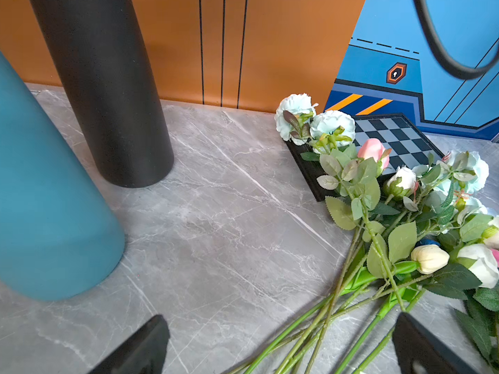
Input: Which way should the end effector shift to line up with the stem at <498, 337>, left or right?
Output: right
Input: Does aligning the hand with the black vase at <89, 27> involve moving right? (yes/no)
Output: no
Input: on the wrist cam picture how far up or down is the black vase at <89, 27> from where the fingers aim
In cm, please.
Output: 12 up
